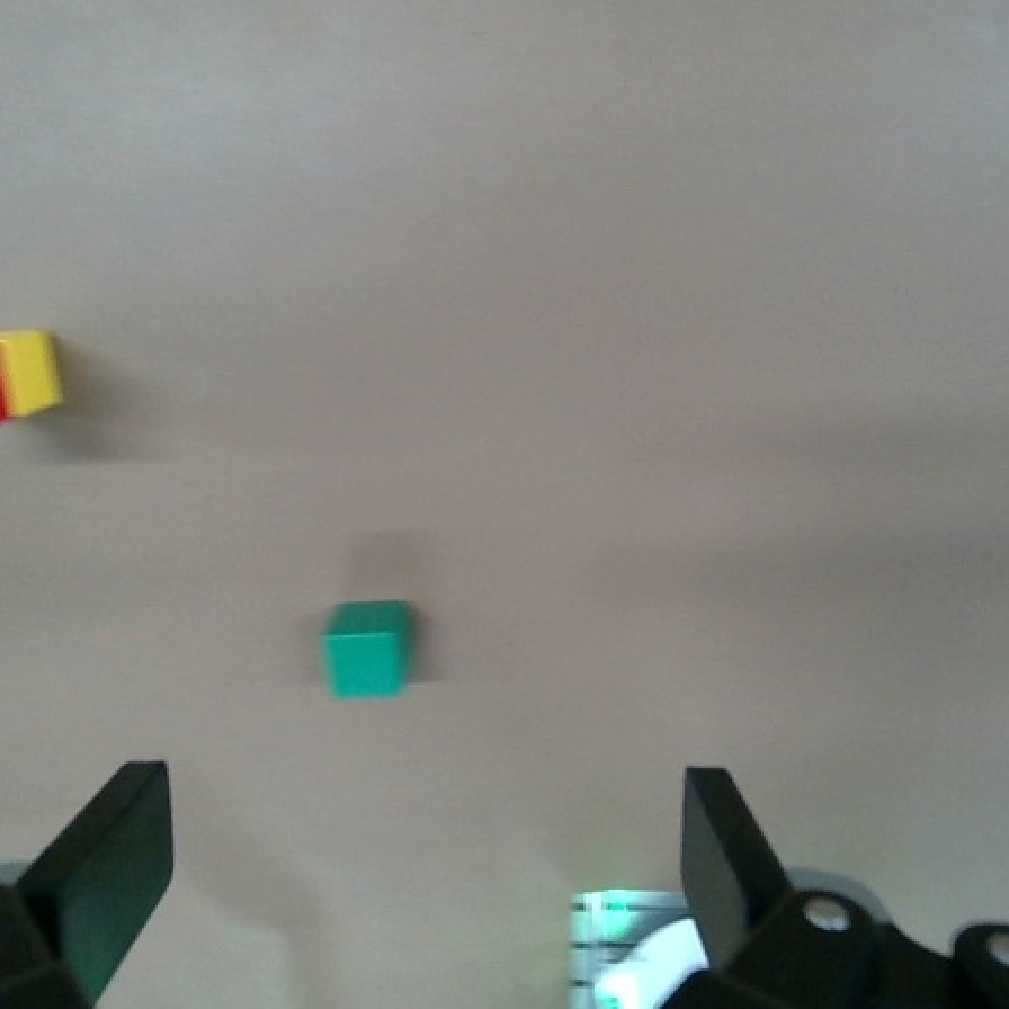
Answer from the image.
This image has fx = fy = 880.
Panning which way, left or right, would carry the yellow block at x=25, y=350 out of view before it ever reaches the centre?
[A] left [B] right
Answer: B
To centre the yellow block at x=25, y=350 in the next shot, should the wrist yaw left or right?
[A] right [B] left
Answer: B
